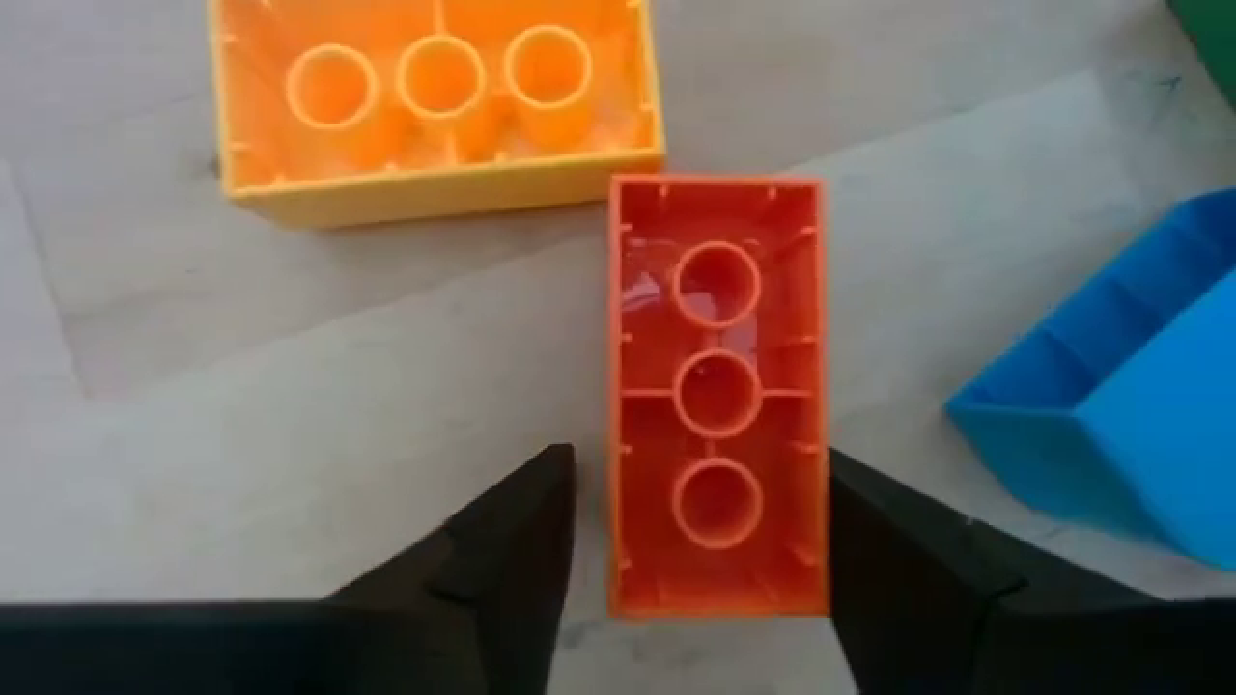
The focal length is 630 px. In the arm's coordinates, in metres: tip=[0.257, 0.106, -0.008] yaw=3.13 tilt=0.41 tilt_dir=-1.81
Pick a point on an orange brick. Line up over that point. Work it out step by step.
Orange brick: pixel (717, 444)
Where the gripper would land: (680, 462)
Offset right in the image ≈ 0.002 m
Offset up in the image ≈ 0.005 m
Image right, in the arm's axes = (cos(yaw), sin(yaw)) = (cos(3.13), sin(3.13)) = (-1.000, 0.012)
Image up, in the arm's axes = (-sin(yaw), cos(yaw)) = (-0.012, -1.000)
Move = offset right × image right + offset up × image up = 0.002 × (-1.000, 0.012) + 0.005 × (-0.012, -1.000) = (-0.002, -0.005) m
Target = tip + move = (0.257, 0.106) + (-0.002, -0.005) = (0.255, 0.101) m
Distance to move = √((-0.002)² + (-0.005)²) = 0.005 m
Lined up before the move (within 0.02 m)? 0.005 < 0.02, so yes
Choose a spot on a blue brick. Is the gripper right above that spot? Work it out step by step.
Blue brick: pixel (1121, 416)
Where the gripper would land: (680, 462)
Offset right in the image ≈ 0.056 m
Offset up in the image ≈ 0.009 m
Image right, in the arm's axes = (cos(yaw), sin(yaw)) = (cos(3.13), sin(3.13)) = (-1.000, 0.012)
Image up, in the arm's axes = (-sin(yaw), cos(yaw)) = (-0.012, -1.000)
Move = offset right × image right + offset up × image up = 0.056 × (-1.000, 0.012) + 0.009 × (-0.012, -1.000) = (-0.056, -0.008) m
Target = tip + move = (0.257, 0.106) + (-0.056, -0.008) = (0.201, 0.098) m
Distance to move = √((-0.056)² + (-0.008)²) = 0.057 m
Lined up (within 0.02 m)? 0.057 ≥ 0.02, so no
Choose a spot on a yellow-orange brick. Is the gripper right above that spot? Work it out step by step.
Yellow-orange brick: pixel (441, 97)
Where the gripper would land: (680, 462)
Offset right in the image ≈ -0.038 m
Offset up in the image ≈ 0.055 m
Image right, in the arm's axes = (cos(yaw), sin(yaw)) = (cos(3.13), sin(3.13)) = (-1.000, 0.012)
Image up, in the arm's axes = (-sin(yaw), cos(yaw)) = (-0.012, -1.000)
Move = offset right × image right + offset up × image up = -0.038 × (-1.000, 0.012) + 0.055 × (-0.012, -1.000) = (0.037, -0.055) m
Target = tip + move = (0.257, 0.106) + (0.037, -0.055) = (0.294, 0.051) m
Distance to move = √(0.037² + (-0.055)²) = 0.066 m
Lined up (within 0.02 m)? 0.066 ≥ 0.02, so no
